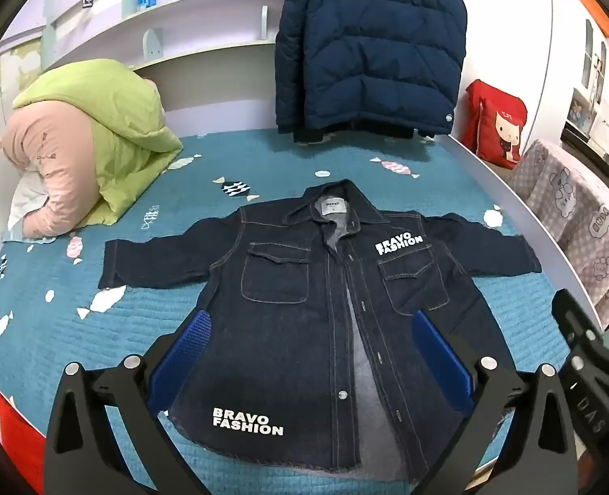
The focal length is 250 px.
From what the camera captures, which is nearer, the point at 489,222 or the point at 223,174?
the point at 489,222

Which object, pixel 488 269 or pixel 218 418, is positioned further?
pixel 488 269

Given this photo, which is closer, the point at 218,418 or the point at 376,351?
the point at 218,418

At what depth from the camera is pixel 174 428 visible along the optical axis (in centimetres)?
25.5

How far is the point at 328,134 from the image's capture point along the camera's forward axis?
927mm

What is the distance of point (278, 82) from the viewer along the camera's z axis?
1.975 ft

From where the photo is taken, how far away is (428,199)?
2.063 feet

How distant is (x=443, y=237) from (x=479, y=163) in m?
0.446

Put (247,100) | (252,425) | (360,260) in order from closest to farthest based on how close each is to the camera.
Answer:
(252,425) < (360,260) < (247,100)

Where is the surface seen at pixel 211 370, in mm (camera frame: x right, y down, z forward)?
(-140, 186, 320)

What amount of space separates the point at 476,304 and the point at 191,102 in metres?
1.210

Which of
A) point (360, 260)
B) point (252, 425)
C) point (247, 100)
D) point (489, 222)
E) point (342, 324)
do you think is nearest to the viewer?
point (252, 425)

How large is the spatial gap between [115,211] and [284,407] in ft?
2.169

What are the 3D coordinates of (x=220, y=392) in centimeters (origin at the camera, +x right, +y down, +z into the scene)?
(-12.2, 20.9, 29.6)

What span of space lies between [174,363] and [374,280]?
407mm

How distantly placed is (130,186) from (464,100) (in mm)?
1469

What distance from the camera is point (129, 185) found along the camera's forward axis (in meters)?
0.608

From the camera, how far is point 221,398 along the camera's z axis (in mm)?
290

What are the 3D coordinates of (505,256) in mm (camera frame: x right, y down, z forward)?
(491, 28, 457)

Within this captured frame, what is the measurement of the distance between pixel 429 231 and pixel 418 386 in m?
0.355

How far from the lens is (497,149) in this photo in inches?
33.42

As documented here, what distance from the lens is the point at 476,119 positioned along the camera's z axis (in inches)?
34.58

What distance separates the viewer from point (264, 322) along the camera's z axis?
1.258 feet
